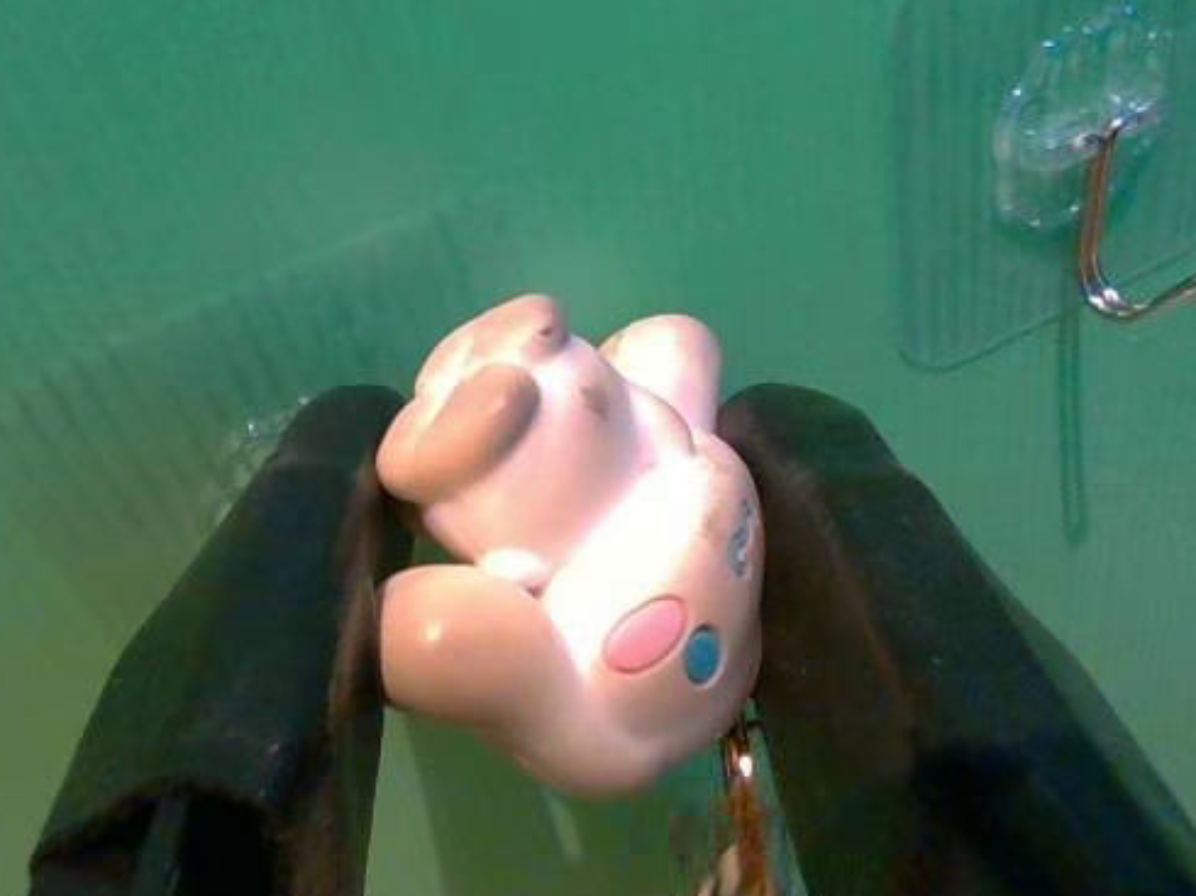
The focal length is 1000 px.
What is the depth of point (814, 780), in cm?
7.1
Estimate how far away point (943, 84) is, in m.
0.110
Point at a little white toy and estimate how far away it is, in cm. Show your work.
Pixel: (589, 640)
Edge pixels: (571, 335), (571, 792)
Size in the image = 792 − 335 = 457 px
Actual size ≈ 3.5 cm
Distance = focal length × actual size / size in the image = 1000 × 3.5 / 457 = 7.7 cm
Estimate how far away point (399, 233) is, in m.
0.102
